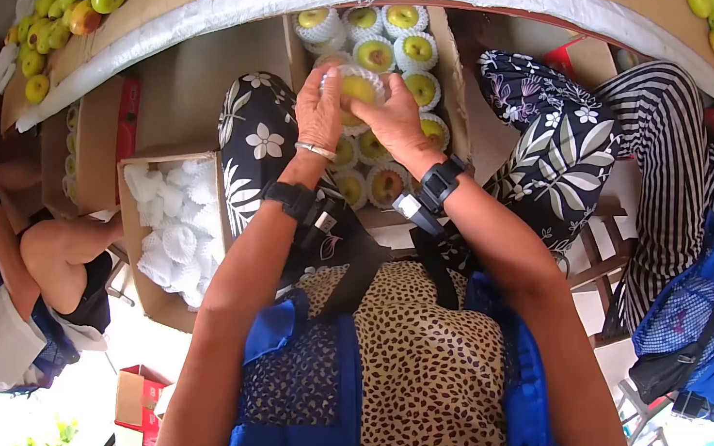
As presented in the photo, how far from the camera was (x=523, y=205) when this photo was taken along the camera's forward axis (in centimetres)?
31.9

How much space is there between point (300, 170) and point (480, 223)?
0.20 m

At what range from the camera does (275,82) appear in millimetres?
392

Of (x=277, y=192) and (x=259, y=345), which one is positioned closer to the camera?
(x=259, y=345)

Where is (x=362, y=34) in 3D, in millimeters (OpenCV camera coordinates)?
(9, -340, 460)

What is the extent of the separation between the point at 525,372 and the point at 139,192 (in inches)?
26.92

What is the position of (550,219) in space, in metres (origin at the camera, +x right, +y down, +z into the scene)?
(0.234, -0.004, 0.305)

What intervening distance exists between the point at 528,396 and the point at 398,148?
0.28 m

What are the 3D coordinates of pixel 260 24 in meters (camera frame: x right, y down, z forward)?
(-0.271, -0.554, 0.665)

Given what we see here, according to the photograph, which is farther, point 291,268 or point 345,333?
point 291,268

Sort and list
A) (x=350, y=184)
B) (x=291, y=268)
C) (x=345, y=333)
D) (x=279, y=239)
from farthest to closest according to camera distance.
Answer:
(x=350, y=184) → (x=291, y=268) → (x=279, y=239) → (x=345, y=333)

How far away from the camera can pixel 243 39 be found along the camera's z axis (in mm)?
658

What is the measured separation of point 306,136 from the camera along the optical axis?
0.33m

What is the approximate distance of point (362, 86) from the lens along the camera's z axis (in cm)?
33.8

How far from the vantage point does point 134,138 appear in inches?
26.84

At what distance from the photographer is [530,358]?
0.541 feet

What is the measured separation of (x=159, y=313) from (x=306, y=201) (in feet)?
1.88

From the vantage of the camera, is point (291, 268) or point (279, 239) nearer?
point (279, 239)

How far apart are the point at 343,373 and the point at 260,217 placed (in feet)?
0.56

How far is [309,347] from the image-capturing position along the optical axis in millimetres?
200

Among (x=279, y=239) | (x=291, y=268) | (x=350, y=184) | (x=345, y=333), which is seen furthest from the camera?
(x=350, y=184)

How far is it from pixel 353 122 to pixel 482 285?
25.4cm

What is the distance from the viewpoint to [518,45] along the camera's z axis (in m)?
0.57
